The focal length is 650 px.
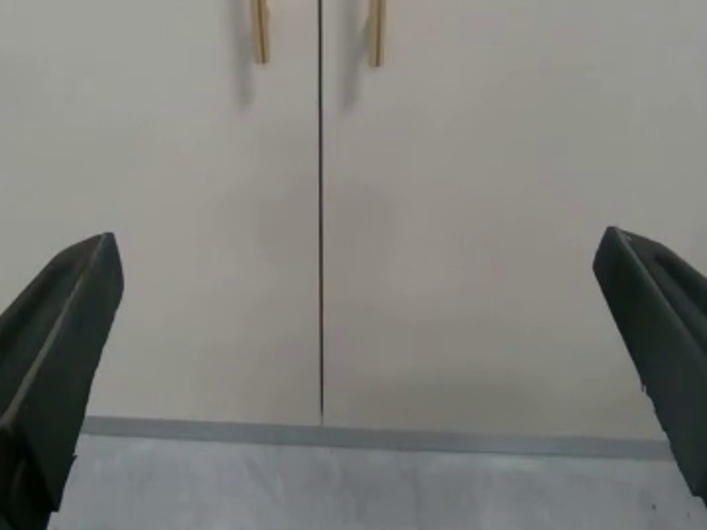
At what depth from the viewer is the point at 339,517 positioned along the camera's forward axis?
79.2cm

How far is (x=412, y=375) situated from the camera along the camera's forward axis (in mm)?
725

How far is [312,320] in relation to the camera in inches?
26.24

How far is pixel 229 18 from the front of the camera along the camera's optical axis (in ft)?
1.55

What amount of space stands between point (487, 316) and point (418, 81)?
0.27 m

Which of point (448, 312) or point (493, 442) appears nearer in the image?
point (448, 312)

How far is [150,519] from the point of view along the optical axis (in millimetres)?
781

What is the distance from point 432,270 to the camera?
2.055 ft

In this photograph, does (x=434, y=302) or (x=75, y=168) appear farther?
(x=434, y=302)

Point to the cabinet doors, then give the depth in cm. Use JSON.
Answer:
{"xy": [514, 154], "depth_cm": 54.8}

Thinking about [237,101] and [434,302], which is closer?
[237,101]

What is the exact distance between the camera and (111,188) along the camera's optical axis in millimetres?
563

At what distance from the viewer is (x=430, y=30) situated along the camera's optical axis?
0.48 metres

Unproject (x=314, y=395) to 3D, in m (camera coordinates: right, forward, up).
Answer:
(-0.048, 0.741, -0.152)

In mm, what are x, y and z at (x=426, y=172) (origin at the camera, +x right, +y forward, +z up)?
(61, 558, 79)

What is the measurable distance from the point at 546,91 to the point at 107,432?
0.72 meters

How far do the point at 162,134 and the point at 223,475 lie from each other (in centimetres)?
49.4

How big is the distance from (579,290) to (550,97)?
21.4 cm
